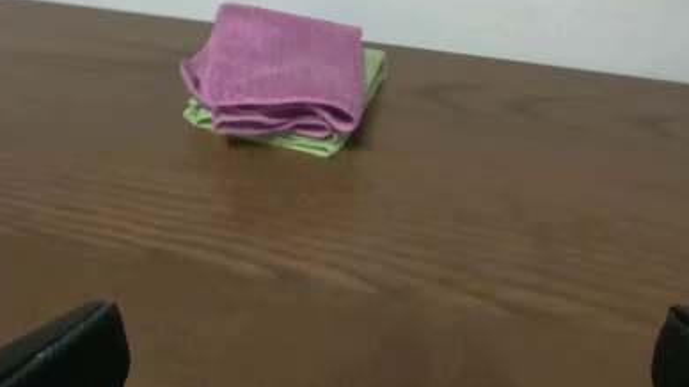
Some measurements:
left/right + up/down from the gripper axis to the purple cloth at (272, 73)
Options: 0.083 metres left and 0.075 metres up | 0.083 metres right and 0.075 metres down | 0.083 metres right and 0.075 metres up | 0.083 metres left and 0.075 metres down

0.083 metres left and 0.075 metres down

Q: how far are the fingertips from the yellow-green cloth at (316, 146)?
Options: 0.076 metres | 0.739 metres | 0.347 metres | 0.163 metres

0.347 metres

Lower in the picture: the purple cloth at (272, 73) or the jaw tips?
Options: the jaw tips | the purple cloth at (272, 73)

the jaw tips

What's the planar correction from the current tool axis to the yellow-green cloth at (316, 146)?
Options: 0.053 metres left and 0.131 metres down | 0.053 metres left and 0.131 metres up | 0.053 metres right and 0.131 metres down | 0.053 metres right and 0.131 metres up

0.053 metres left and 0.131 metres down

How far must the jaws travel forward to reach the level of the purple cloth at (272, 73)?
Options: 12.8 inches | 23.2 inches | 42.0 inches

12.8 inches

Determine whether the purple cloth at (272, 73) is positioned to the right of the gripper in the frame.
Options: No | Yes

No

